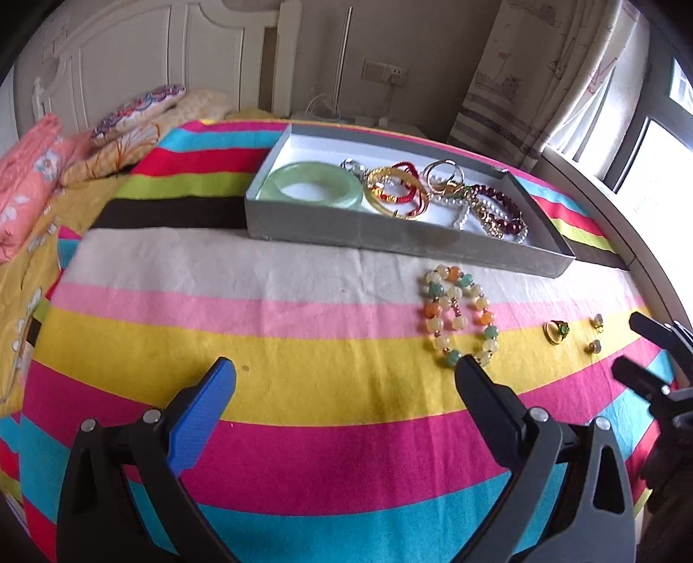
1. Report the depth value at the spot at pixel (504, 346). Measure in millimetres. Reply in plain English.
The spot at pixel (504, 346) sits 151 millimetres from the camera.
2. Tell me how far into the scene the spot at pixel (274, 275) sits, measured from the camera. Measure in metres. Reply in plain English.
The spot at pixel (274, 275) is at a depth of 0.161 metres.
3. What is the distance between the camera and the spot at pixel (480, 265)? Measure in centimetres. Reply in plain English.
From the viewpoint of this photo, the spot at pixel (480, 265) is 19.5 centimetres away.
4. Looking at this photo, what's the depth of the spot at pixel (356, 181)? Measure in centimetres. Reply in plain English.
The distance between the lens and the spot at pixel (356, 181) is 21.0 centimetres.
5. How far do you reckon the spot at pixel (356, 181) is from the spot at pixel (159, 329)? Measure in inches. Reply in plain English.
The segment joining the spot at pixel (356, 181) and the spot at pixel (159, 329) has a length of 7.1 inches.
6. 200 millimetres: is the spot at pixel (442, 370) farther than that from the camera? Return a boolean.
false
